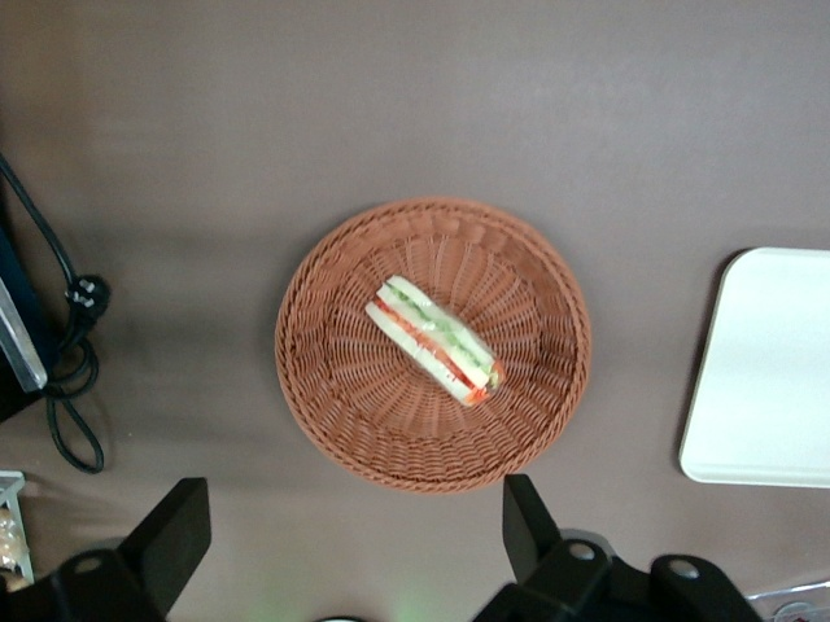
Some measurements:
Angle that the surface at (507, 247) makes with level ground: 61°
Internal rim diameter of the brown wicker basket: 27.3 cm
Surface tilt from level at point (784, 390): 1°
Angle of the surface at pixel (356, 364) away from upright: 88°
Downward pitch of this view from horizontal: 74°
